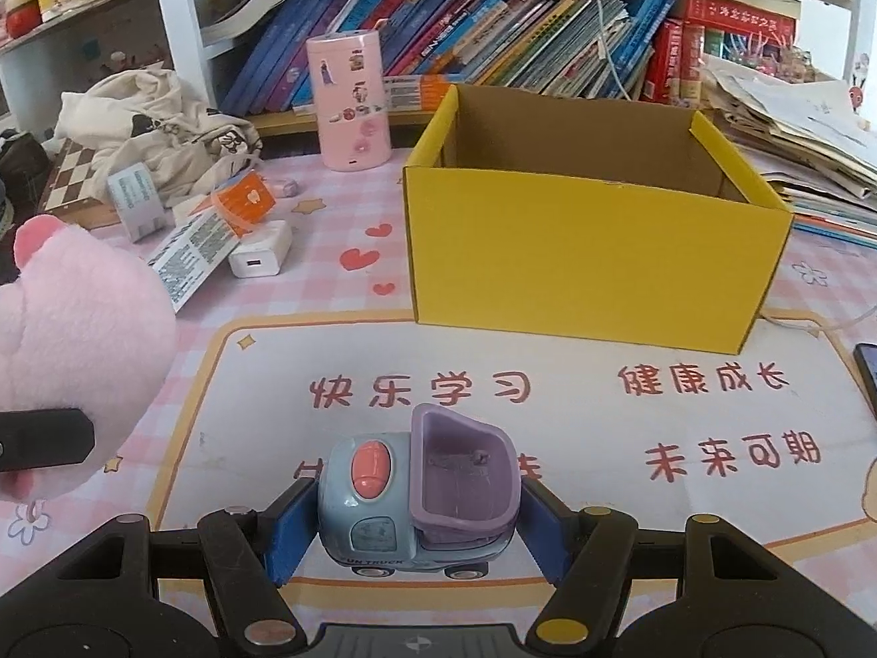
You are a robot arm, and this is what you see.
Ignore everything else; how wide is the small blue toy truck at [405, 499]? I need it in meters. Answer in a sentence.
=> The width of the small blue toy truck at [405, 499] is 0.052 meters.
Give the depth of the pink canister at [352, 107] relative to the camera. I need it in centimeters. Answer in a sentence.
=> The pink canister at [352, 107] has a depth from the camera of 49.5 centimeters.
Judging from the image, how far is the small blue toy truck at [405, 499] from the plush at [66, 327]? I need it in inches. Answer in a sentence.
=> The direct distance between the small blue toy truck at [405, 499] and the plush at [66, 327] works out to 4.7 inches.
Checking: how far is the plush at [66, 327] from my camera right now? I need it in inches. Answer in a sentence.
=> From the viewpoint of this photo, the plush at [66, 327] is 5.2 inches away.
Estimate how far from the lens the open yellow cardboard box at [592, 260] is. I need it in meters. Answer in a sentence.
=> The distance between the lens and the open yellow cardboard box at [592, 260] is 0.277 meters.
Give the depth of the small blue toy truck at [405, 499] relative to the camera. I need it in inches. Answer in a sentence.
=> From the viewpoint of this photo, the small blue toy truck at [405, 499] is 4.6 inches away.
